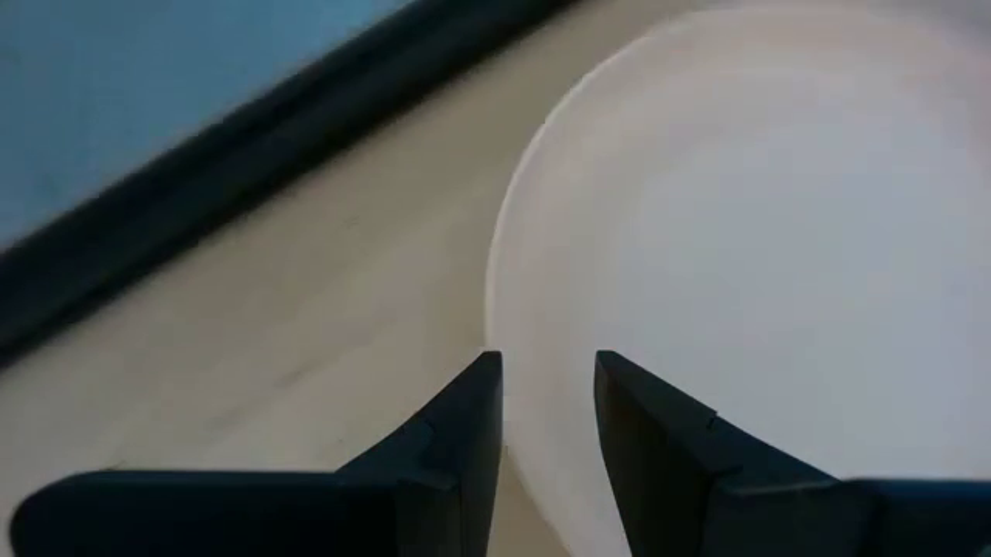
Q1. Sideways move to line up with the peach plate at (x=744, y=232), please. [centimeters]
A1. right: 6.5

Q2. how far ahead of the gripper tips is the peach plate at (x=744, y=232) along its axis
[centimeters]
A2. 5.4

